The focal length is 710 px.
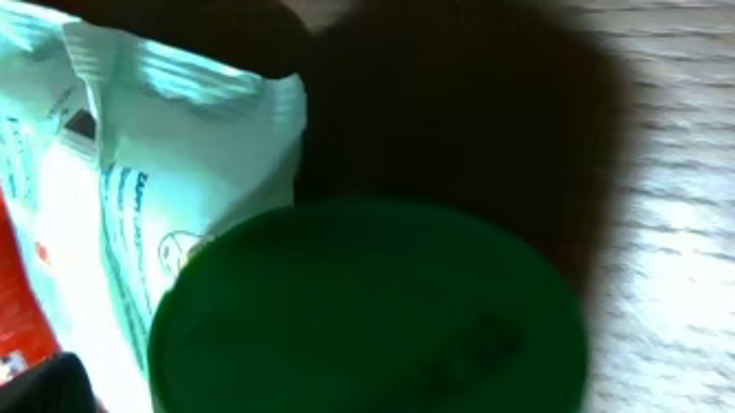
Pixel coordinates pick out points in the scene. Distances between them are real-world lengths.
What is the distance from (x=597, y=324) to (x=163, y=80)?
9.0 cm

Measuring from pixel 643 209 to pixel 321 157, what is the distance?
0.201ft

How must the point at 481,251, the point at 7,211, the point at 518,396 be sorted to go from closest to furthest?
1. the point at 518,396
2. the point at 481,251
3. the point at 7,211

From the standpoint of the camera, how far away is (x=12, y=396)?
0.265ft

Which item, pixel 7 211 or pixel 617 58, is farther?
pixel 7 211

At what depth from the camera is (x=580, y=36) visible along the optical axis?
0.105 m

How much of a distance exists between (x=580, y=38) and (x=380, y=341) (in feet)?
0.178

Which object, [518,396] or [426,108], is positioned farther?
[426,108]

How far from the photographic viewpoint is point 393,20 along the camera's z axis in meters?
0.119

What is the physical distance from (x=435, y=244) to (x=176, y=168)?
0.045 meters

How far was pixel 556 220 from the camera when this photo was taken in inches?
4.88

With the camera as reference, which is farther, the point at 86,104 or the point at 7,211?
the point at 7,211

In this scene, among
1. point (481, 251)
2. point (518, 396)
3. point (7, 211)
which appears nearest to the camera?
point (518, 396)

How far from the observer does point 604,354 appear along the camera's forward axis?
0.440 ft

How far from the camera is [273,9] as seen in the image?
129 mm

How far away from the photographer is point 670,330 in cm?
12.5

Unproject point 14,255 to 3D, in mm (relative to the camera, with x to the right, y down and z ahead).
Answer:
(-83, 11, 174)

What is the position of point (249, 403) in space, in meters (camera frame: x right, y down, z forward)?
(-0.015, 0.025, 0.096)

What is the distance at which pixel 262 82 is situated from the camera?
4.88 inches

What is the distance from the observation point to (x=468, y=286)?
4.43 inches

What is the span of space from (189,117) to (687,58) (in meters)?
0.081

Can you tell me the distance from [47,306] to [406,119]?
0.310 feet

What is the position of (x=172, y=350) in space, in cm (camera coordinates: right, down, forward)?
(-2.7, 2.0, 10.3)
